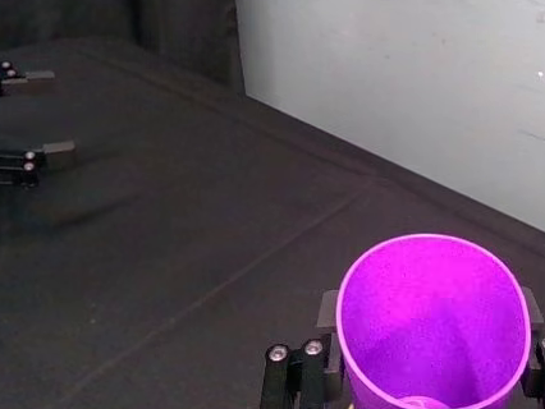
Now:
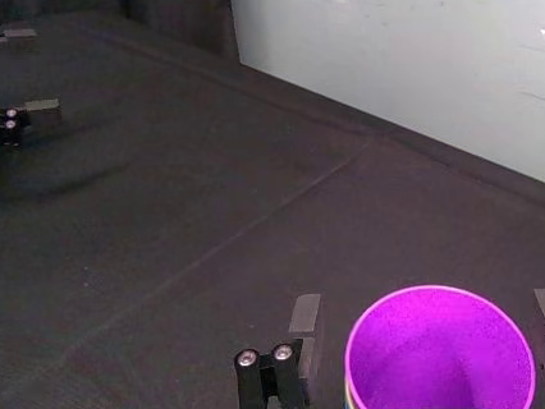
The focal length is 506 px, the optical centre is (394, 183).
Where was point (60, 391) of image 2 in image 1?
out of view
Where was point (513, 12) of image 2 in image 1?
[512, 53]
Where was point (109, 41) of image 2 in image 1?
[119, 69]
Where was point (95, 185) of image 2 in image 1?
[102, 219]
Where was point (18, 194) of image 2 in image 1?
[28, 227]
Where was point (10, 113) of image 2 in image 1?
[29, 155]
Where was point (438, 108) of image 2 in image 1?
[436, 140]
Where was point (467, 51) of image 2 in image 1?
[466, 88]
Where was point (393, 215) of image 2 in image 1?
hidden
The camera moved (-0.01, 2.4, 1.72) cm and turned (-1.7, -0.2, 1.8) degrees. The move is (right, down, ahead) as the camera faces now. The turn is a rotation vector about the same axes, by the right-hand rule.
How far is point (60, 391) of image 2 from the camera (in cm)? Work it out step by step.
In image 1: out of view, so can't triangulate
Depth ≈ 26.3 cm
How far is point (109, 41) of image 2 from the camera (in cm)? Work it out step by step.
In image 1: (119, 69)
Lens distortion: small
Without the rotation = (119, 69) rotated by (1.7, 0.2, -1.8) degrees = (116, 62)
Disparity in y = 62 - 41 = 21 px
Pixels from centre = 62 - 183 = -121 px
Depth = (focal length * move down - pixels from centre * move ahead) / disparity = (506 * 2.4 - (-121) * 1.72) / 21 = (1214.4 - (-208.12)) / 21 = 1422.52 / 21 = 67.7 cm
